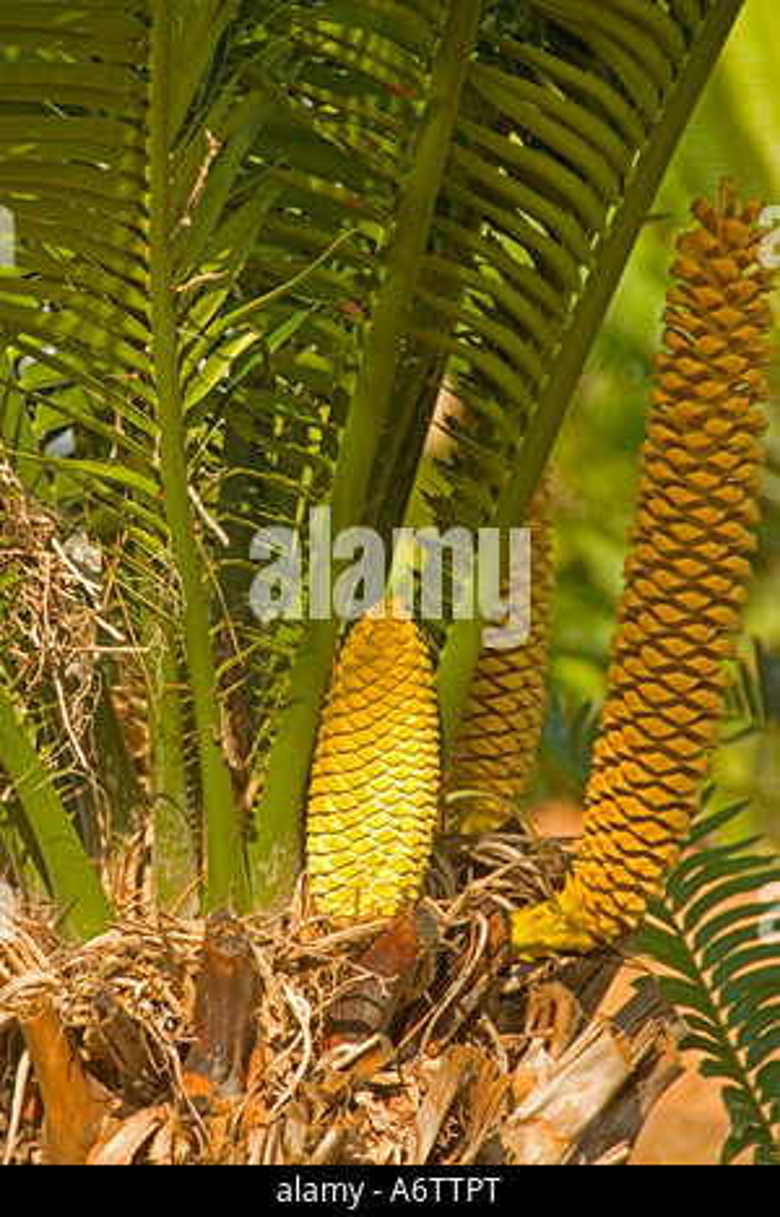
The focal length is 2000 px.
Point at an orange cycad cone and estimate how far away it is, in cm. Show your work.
Pixel: (505, 700)
Opposite edges: (474, 830), (547, 471)
Size in the image = √((547 - 474)² + (830 - 471)²) = 366 px
Real size ≈ 30.0 cm
Depth = focal length × real size / size in the image = 2000 × 30.0 / 366 = 163.9 cm
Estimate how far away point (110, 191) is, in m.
1.379
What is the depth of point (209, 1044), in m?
1.435
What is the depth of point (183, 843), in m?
1.530
